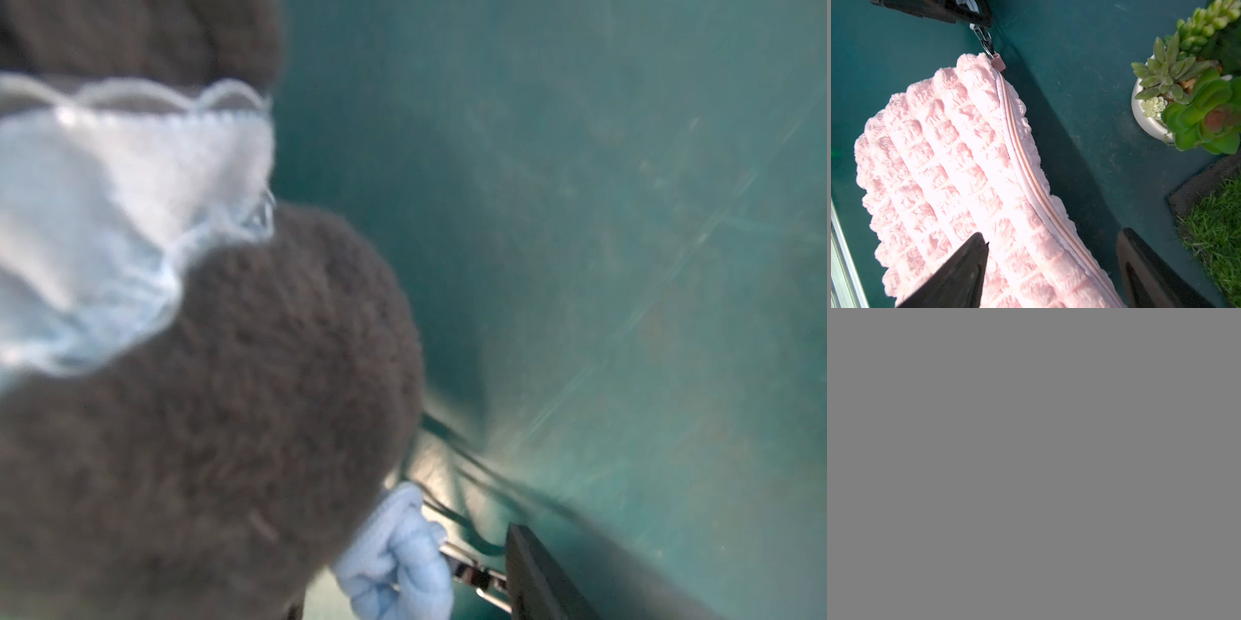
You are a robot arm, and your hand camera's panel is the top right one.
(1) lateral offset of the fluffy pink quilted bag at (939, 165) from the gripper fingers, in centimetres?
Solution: left by 9.3 cm
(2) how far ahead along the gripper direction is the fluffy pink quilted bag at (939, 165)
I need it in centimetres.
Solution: around 6.3 cm
